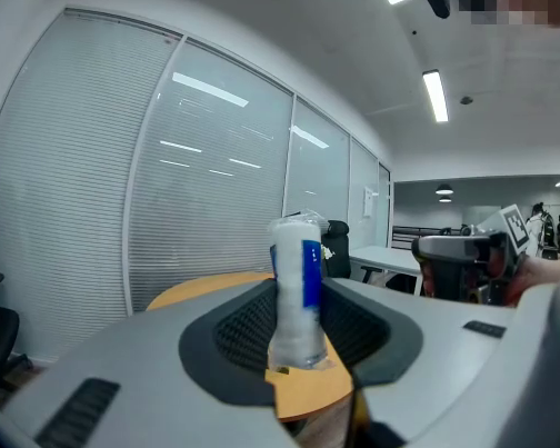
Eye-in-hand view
Operator: Taking 1900 mm as the threshold, is the spot at (397, 132) beyond it from the camera? Reply YES or NO.
Robot: YES
Operator: Which is nearer to us in this shot, the spot at (400, 264) or the spot at (149, 217)?
Robot: spot at (149, 217)
Operator: Which one's further back, the spot at (301, 112) or the spot at (249, 131)?
Robot: spot at (301, 112)
Operator: Distance of the spot at (400, 264) relative to the spot at (223, 70)? I need it in millimeters. Roughly is fine. Leave out the unit.
Robot: 2372
Operator: distance from camera to the spot at (252, 113)? I need it in millimeters. Roughly is fine. Leave out the unit.
Robot: 1143
Operator: Depth reading at the spot at (223, 70)? I need it in millimeters. Roughly is fine. Leave out the unit.
Robot: 928
